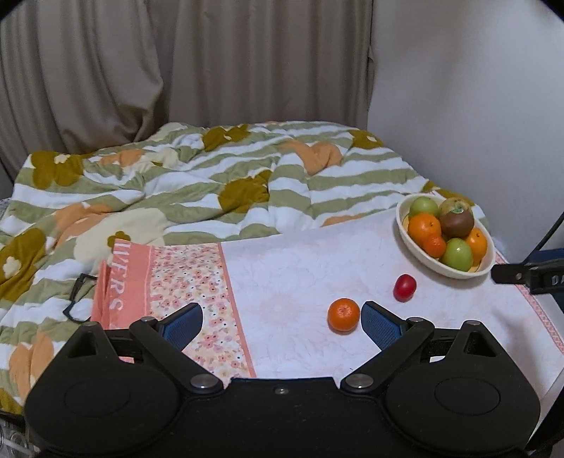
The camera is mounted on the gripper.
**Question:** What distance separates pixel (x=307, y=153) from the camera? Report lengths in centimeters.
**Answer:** Estimated at 91 cm.

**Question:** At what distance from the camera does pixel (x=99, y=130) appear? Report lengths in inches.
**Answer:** The camera is 37 in from pixel (x=99, y=130).

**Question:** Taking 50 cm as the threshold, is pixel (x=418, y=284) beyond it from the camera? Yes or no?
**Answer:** no

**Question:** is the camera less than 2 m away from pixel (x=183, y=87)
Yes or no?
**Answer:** yes

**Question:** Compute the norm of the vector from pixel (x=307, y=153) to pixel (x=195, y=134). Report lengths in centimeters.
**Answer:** ~51 cm

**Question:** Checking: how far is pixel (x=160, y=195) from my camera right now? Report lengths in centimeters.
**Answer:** Roughly 76 cm from the viewpoint.

